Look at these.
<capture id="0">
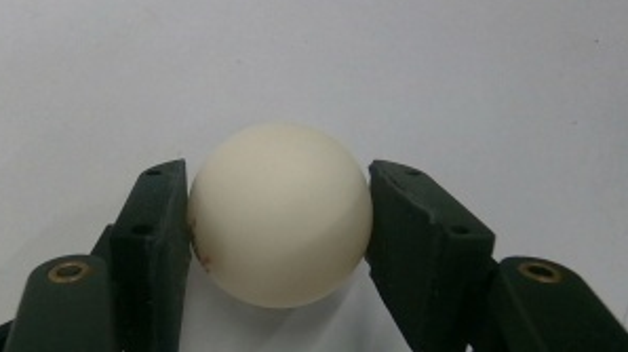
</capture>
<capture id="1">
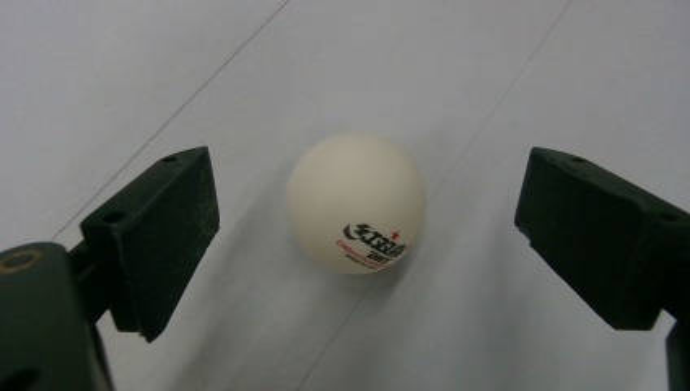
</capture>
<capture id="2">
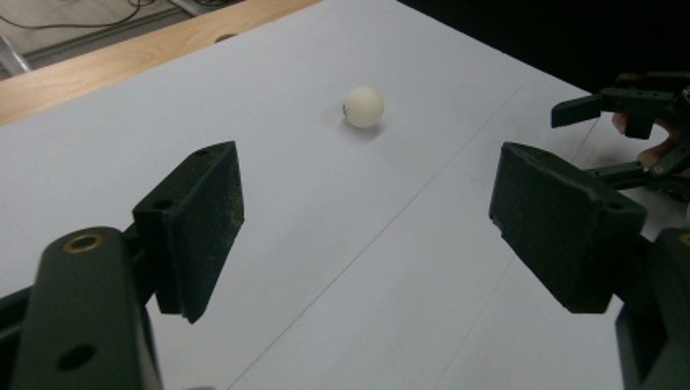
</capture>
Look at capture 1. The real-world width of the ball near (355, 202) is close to 3.6 centimetres.
